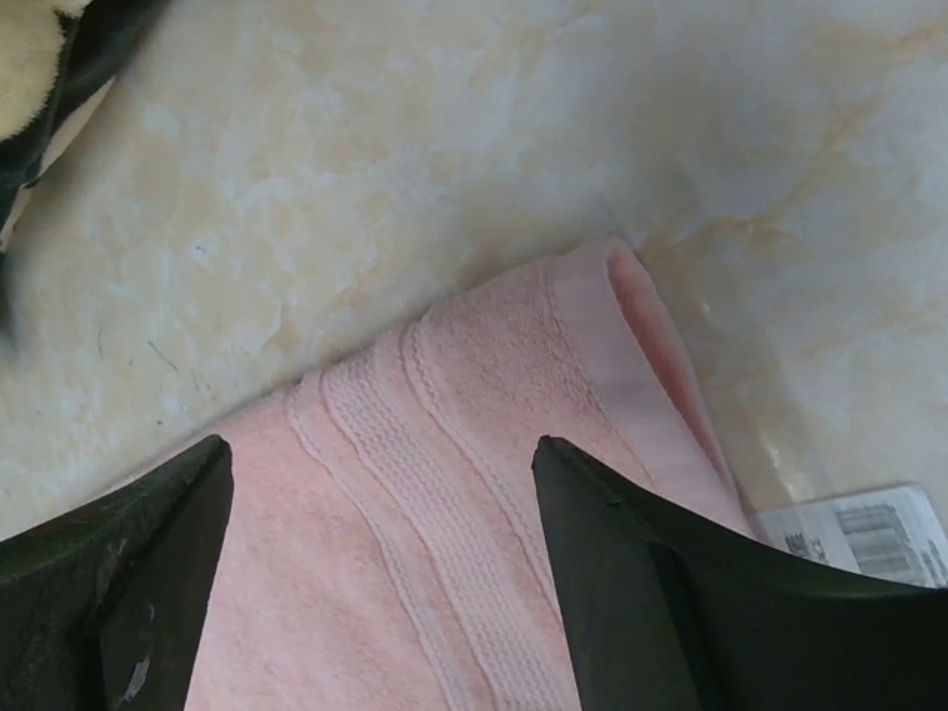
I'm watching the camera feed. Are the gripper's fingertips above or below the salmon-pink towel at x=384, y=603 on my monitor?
above
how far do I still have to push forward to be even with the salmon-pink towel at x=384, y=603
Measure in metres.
0.014 m
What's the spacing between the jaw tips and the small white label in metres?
0.126 m
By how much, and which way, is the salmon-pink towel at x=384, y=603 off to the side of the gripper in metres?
left: 0.005 m
